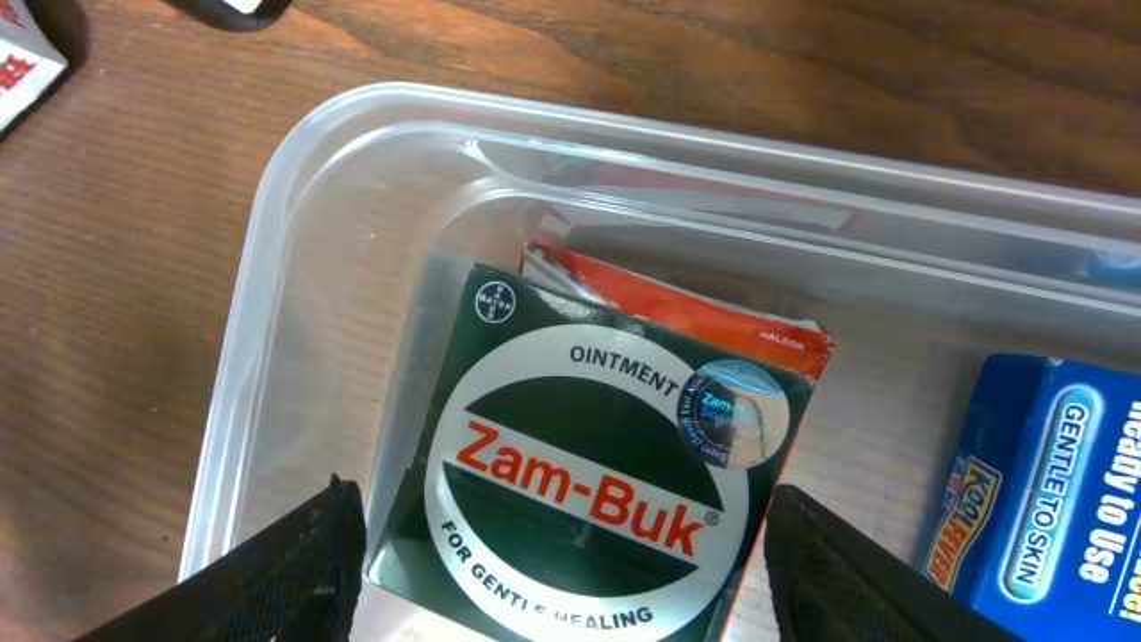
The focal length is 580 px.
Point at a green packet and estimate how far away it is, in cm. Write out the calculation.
Position in the image: (573, 526)
Edge pixels: (424, 428), (752, 543)
Size in pixels = √((752 - 424)² + (543 - 428)²) = 348 px
True size ≈ 5.9 cm
Depth = focal length × true size / size in pixels = 580 × 5.9 / 348 = 9.8 cm
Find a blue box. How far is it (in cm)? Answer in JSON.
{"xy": [1036, 550], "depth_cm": 11.4}
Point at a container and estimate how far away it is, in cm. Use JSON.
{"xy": [949, 264], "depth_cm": 14.5}
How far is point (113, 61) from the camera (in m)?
0.198
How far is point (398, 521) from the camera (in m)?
0.105
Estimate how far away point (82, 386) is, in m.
0.203
